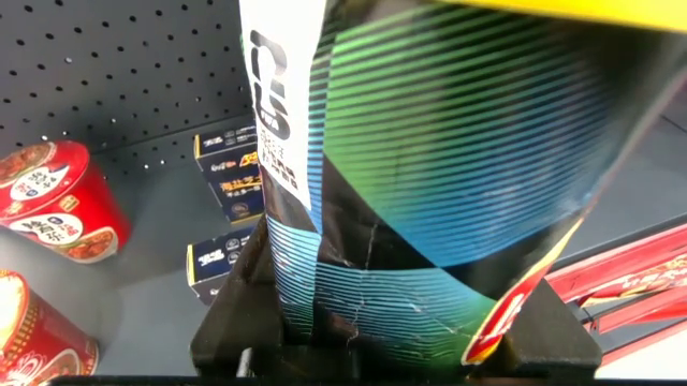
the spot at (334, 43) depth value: 3.8 cm
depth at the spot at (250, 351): 6.4 cm
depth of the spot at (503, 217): 4.6 cm
